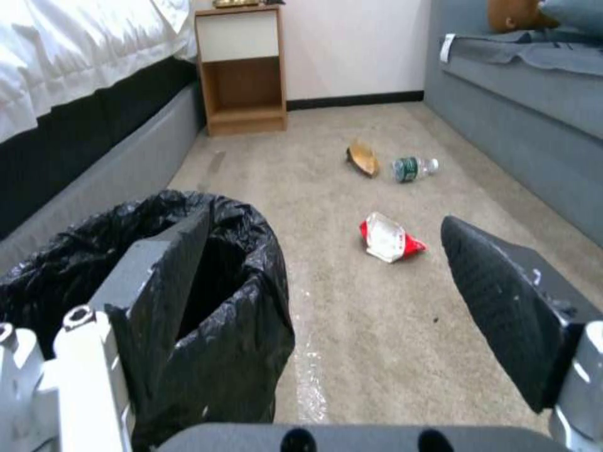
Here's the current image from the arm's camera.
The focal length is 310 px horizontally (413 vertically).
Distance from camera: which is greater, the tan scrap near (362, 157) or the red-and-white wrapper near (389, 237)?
The tan scrap

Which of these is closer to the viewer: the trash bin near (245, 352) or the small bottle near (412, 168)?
The trash bin

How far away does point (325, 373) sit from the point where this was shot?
54.8cm

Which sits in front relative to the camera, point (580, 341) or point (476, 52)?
Point (580, 341)

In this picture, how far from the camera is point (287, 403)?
51.1cm

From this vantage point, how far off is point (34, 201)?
60.1cm

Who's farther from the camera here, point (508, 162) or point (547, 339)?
Point (508, 162)

